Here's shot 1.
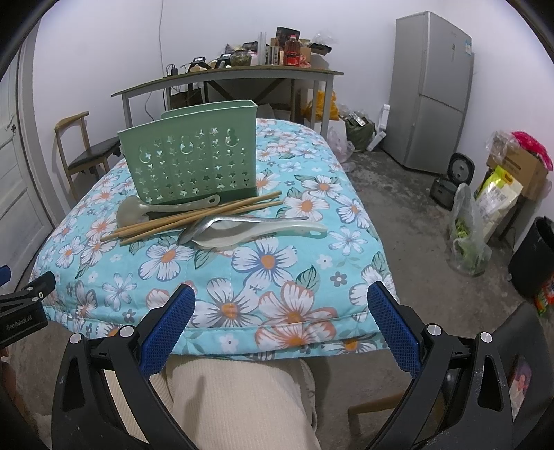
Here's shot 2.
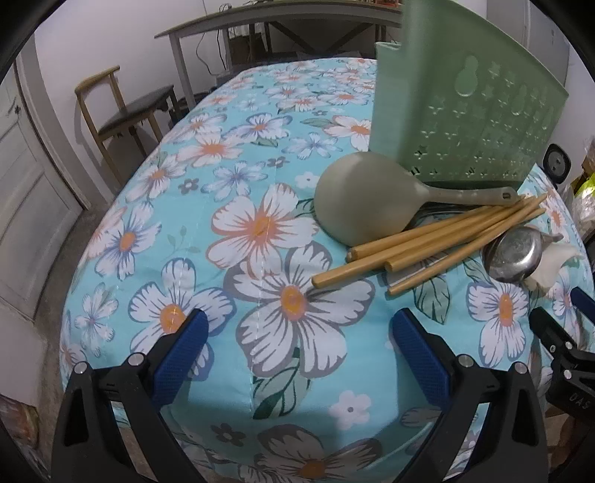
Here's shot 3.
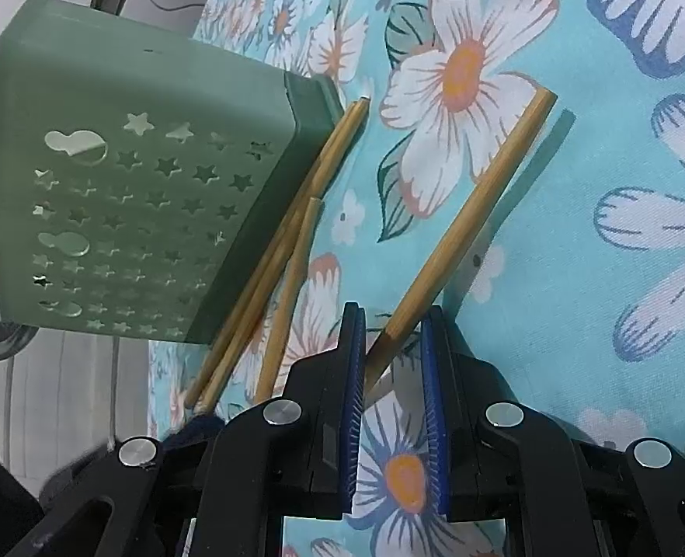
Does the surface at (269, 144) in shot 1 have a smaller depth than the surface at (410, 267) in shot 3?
no
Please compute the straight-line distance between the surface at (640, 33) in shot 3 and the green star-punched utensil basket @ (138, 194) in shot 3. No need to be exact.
roughly 180 mm
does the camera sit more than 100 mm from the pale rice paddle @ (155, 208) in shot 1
yes
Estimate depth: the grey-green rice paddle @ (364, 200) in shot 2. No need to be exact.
roughly 112 mm
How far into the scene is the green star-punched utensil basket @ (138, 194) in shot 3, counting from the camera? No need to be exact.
roughly 180 mm
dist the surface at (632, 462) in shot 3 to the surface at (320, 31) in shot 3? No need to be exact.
roughly 218 mm
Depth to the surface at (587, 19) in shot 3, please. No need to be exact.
roughly 81 mm
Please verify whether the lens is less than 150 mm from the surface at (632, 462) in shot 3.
yes
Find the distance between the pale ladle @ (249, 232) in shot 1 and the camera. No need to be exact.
roughly 252 mm
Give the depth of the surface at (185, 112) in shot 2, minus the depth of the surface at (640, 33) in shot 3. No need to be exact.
1112 mm
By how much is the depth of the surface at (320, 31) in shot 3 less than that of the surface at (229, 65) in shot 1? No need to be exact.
862 mm
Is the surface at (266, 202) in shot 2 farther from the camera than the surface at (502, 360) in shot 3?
yes
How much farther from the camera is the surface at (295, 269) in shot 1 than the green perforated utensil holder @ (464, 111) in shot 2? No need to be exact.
136 mm
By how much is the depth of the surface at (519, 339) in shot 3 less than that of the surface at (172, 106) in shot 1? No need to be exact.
1225 mm
